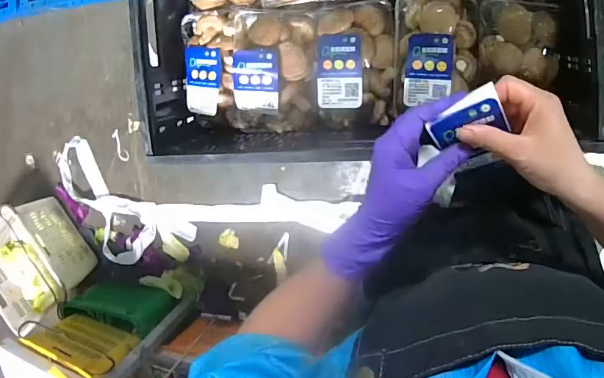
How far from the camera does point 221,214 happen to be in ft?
4.686

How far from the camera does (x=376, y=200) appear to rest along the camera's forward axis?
36.7 cm

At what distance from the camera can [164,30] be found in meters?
0.592

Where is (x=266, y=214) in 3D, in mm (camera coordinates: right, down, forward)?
(-108, 76, 1361)

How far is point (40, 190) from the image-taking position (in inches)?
65.03

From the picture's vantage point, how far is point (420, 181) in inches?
13.90

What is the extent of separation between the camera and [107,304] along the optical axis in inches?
57.25

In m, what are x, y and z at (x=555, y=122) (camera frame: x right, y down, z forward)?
(0.192, -0.047, 0.304)

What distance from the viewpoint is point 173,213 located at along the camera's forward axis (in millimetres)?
1478

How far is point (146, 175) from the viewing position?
1450mm

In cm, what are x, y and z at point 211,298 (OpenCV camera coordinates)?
(-30.9, 37.7, 149.9)

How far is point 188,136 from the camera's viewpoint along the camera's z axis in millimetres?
643
